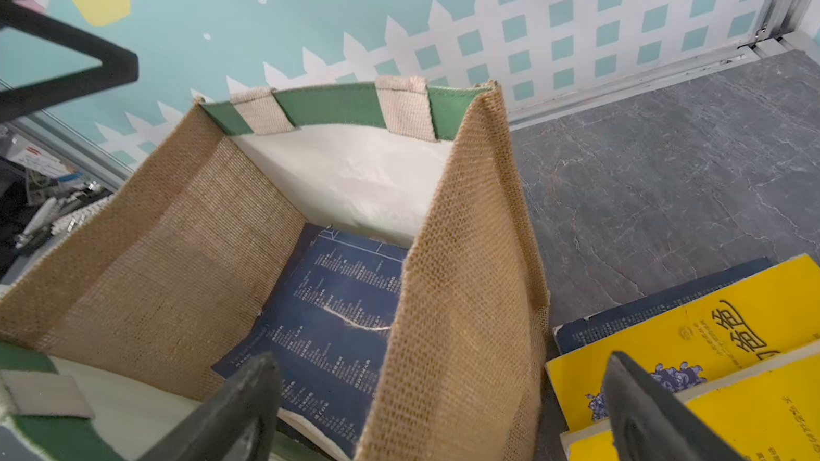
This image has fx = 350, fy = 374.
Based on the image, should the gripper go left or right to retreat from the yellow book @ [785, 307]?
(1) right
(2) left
(2) left
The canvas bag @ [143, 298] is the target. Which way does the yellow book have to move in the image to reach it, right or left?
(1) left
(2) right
(1) left
